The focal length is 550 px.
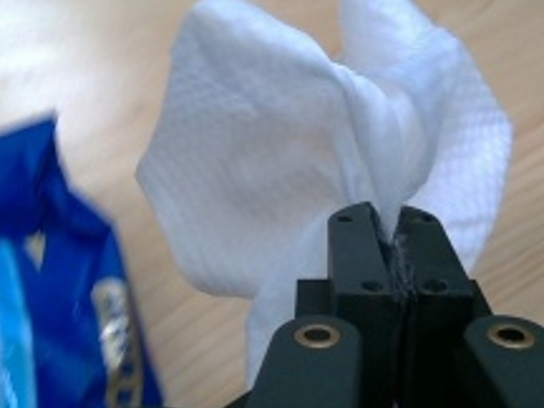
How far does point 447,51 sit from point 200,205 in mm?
83

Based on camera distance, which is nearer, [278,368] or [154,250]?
[278,368]

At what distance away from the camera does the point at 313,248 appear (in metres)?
0.131

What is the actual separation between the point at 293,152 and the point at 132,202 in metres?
0.108

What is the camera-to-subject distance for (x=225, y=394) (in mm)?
175

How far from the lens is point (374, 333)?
0.080 metres

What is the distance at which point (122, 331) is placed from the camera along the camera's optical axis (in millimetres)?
149

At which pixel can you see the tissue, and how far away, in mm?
(318, 152), 138 mm

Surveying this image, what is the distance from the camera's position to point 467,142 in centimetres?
15.5

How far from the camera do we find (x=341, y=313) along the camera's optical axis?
81 millimetres

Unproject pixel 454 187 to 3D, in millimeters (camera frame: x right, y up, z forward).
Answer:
(50, 5, 147)

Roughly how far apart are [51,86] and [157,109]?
0.052 metres

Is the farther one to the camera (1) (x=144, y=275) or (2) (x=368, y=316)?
(1) (x=144, y=275)

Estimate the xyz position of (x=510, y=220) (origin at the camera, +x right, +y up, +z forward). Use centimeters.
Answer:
(10.9, -0.7, 24.1)

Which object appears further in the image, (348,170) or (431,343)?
(348,170)

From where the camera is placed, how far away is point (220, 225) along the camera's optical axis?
0.513 feet

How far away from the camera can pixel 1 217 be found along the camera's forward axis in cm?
17.8

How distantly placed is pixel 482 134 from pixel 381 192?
52 mm
